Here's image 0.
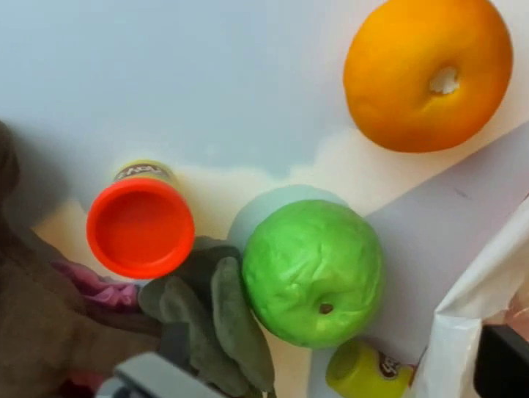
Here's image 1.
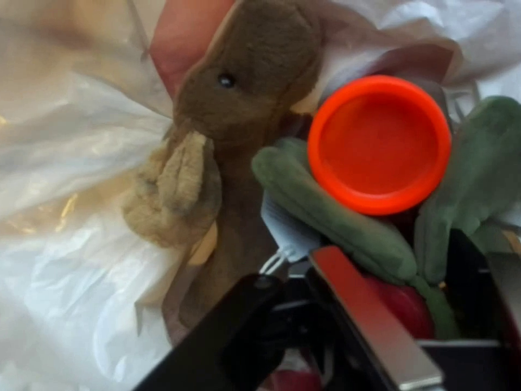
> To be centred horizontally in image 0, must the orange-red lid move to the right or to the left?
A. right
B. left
A.
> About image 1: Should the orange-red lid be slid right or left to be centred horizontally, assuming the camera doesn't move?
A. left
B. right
A.
